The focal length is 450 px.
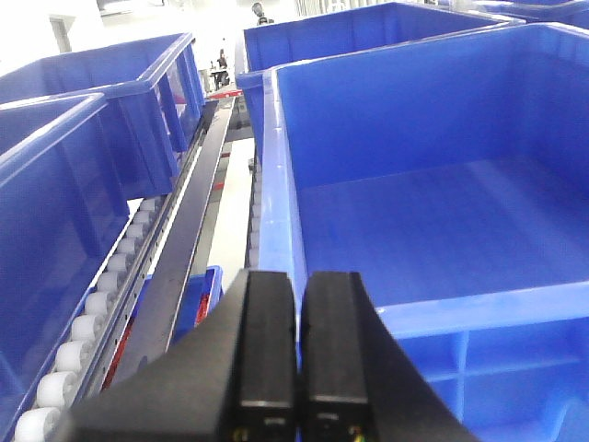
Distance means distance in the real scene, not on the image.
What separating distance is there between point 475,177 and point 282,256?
0.425 m

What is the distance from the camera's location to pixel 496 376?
7.31 inches

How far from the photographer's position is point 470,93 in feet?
1.763

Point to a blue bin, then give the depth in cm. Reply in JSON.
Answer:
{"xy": [433, 184], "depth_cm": 54.9}

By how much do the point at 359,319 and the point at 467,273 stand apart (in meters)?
0.350

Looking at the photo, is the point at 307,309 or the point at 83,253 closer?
the point at 307,309

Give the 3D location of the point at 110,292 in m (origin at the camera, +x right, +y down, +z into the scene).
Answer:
(-0.190, 0.101, 0.502)

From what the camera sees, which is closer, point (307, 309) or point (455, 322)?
point (307, 309)

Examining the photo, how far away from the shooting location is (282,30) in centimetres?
93.0

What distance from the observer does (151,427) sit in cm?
5.9

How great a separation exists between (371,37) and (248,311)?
0.938 meters

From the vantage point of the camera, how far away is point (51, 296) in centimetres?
42.1

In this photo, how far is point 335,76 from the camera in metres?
0.521

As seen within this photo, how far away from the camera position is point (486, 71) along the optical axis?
526 mm

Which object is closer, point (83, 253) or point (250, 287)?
point (250, 287)

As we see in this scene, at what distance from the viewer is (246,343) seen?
90 millimetres

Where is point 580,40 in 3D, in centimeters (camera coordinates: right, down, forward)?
(28.0, -15.2, 43.2)

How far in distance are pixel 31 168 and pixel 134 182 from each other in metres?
0.231
